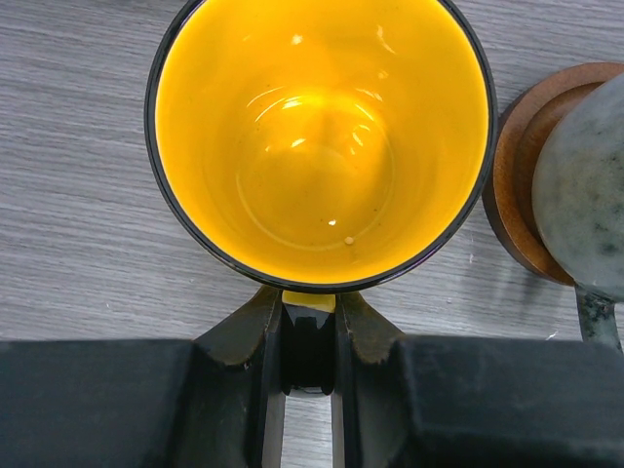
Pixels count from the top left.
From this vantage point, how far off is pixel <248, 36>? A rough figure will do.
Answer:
~11 cm.
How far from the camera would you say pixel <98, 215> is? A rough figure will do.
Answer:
~18 cm.
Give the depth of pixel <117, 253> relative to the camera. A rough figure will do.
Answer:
~18 cm.
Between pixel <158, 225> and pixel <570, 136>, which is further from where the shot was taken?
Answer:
Pixel <158, 225>.
